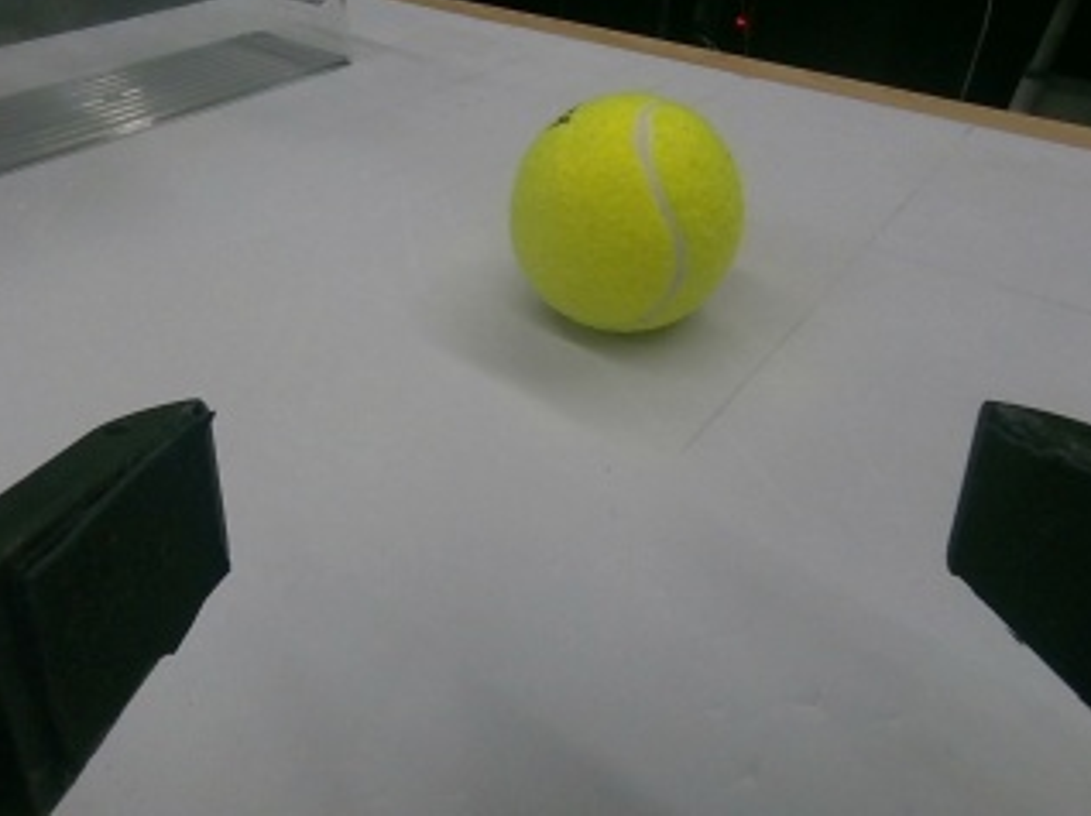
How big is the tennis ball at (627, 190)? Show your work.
Actual span ≈ 6.2 cm
Opposite edges: (627, 94), (627, 330)
Span in the image = 330 − 94 = 236 px
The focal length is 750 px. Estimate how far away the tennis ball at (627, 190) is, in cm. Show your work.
Distance from the camera = focal length × actual span / span in the image = 750 × 6.2 / 236 = 19.7 cm
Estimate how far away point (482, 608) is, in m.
0.15
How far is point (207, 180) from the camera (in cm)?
31.1
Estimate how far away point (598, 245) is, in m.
0.19
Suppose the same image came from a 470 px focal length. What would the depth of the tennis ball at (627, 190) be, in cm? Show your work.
Distance from the camera = focal length × actual span / span in the image = 470 × 6.2 / 236 = 12.3 cm
